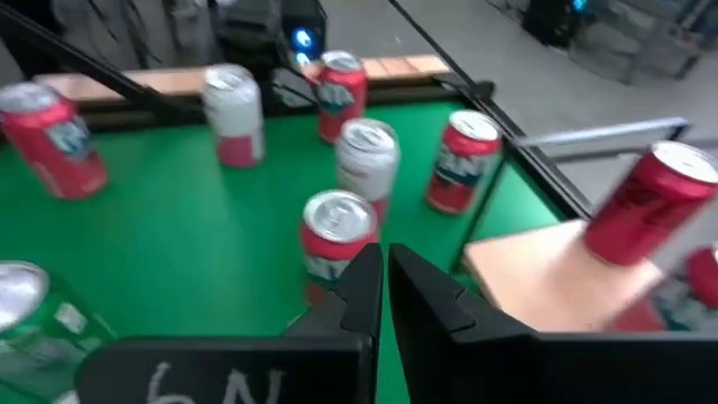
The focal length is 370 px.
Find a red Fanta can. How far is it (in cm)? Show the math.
Pixel: (342, 82)
Edge pixels: (316, 97), (366, 97)
Size in pixels = 366 - 316 = 50 px
Real size ≈ 6.8 cm
Depth = focal length × real size / size in pixels = 370 × 6.8 / 50 = 50.3 cm
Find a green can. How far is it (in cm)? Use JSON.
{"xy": [53, 331], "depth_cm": 23.0}
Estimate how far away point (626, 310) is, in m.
0.310
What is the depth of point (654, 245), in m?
0.343
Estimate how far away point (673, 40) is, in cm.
259.5
